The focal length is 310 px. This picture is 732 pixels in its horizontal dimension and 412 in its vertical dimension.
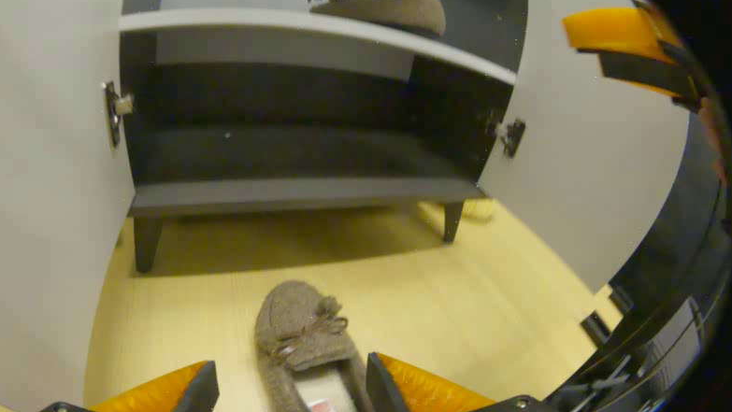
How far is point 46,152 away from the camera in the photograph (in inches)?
3.10

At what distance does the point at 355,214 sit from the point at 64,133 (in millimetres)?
431

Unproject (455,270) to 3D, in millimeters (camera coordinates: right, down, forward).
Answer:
(143, 108, 439)

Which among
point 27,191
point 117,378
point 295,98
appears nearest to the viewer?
point 27,191

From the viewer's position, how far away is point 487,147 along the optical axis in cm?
42.5

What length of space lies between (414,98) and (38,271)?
0.605 metres

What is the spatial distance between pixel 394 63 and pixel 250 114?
0.294 metres

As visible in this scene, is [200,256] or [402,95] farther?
[402,95]

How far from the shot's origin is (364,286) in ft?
1.200

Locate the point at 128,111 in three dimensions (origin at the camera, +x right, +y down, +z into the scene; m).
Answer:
(-0.184, -0.092, 0.173)

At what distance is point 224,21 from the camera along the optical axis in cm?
17.6

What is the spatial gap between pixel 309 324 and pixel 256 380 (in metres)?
0.085

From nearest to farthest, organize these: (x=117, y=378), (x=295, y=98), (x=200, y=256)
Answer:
1. (x=117, y=378)
2. (x=200, y=256)
3. (x=295, y=98)

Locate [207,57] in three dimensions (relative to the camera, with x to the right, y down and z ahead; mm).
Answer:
(-228, -272, 364)

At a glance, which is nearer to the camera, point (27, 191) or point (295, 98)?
point (27, 191)

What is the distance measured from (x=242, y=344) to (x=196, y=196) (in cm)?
17.5

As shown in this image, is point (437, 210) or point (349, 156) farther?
point (437, 210)

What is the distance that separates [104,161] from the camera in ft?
0.492

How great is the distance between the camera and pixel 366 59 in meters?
0.485

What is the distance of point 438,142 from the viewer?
51.4 cm

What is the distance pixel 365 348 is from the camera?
0.283 meters

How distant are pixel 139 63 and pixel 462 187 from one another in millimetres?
448

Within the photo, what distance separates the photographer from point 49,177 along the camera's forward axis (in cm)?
8.4
